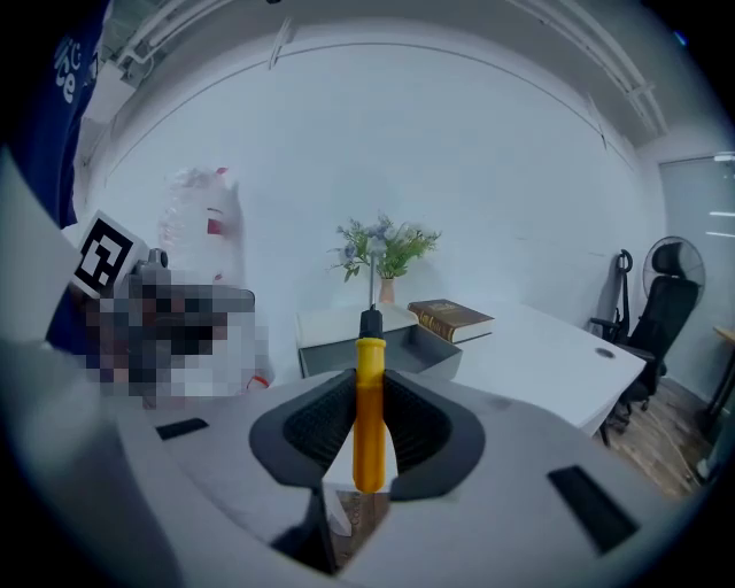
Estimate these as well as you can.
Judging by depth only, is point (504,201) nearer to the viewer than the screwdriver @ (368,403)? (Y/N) N
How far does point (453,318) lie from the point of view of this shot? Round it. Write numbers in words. forty-three centimetres
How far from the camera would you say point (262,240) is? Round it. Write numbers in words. sixty-six centimetres
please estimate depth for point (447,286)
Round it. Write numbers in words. sixty-eight centimetres
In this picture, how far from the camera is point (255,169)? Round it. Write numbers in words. sixty centimetres
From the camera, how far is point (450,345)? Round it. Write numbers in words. twenty-eight centimetres
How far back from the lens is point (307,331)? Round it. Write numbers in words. thirty-one centimetres
